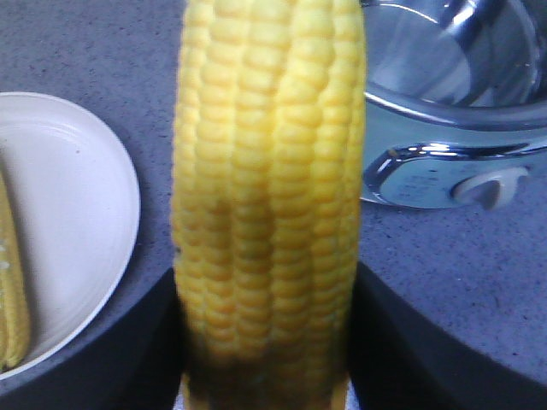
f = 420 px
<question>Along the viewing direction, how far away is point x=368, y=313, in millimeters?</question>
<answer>roughly 88 millimeters</answer>
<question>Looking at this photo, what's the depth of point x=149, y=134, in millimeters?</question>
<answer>roughly 336 millimeters</answer>
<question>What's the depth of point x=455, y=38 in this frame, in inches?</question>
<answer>roughly 13.9 inches</answer>
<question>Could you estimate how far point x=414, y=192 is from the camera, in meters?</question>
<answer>roughly 0.263 meters</answer>
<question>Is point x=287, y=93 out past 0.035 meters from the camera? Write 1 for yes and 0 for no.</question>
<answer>1</answer>
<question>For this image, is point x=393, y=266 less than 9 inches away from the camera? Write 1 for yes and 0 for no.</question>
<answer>0</answer>
